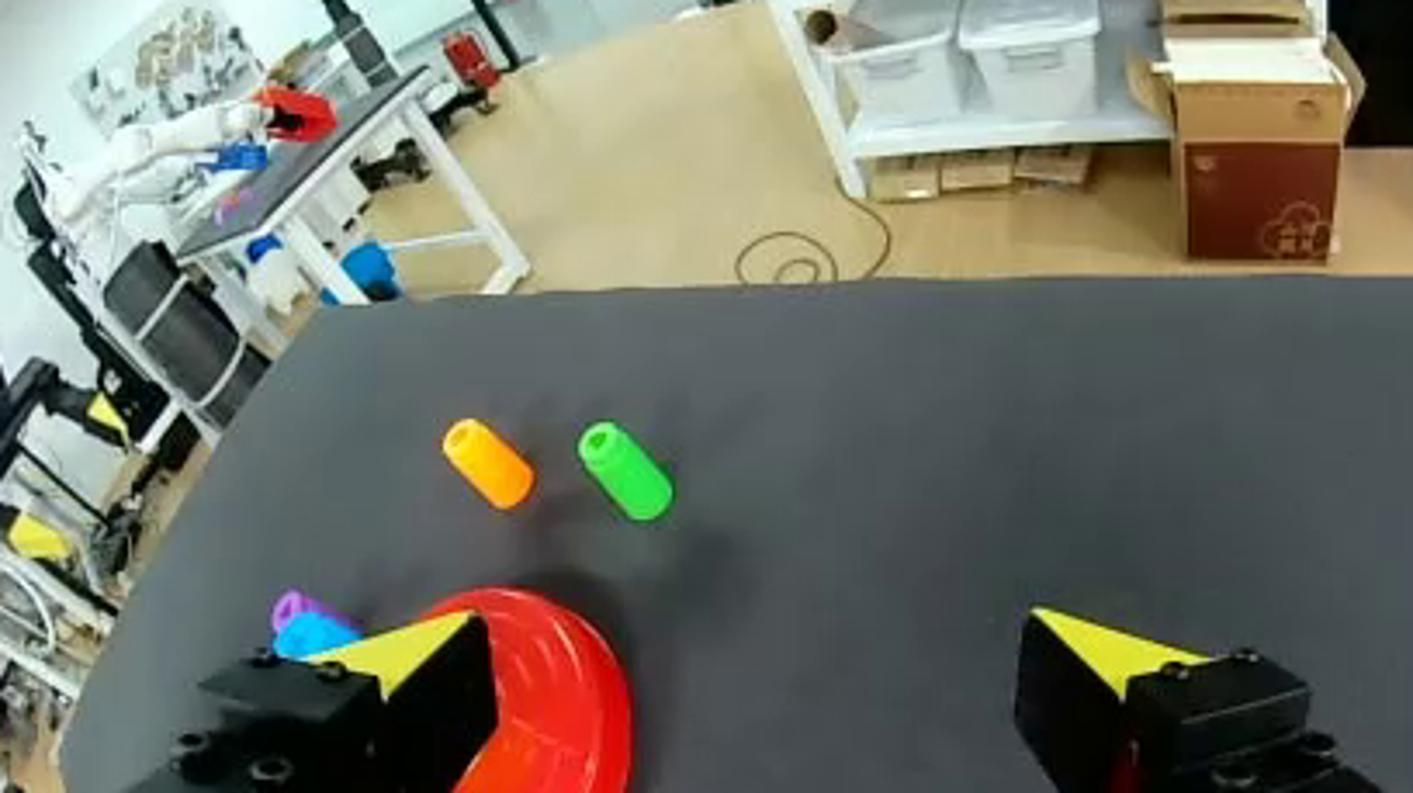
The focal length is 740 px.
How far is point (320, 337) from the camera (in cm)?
72.6
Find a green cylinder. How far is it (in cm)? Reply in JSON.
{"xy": [607, 451], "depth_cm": 35.8}
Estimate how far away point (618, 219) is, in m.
2.255
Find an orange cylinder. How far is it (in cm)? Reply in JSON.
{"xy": [479, 451], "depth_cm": 40.6}
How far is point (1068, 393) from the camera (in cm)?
33.8
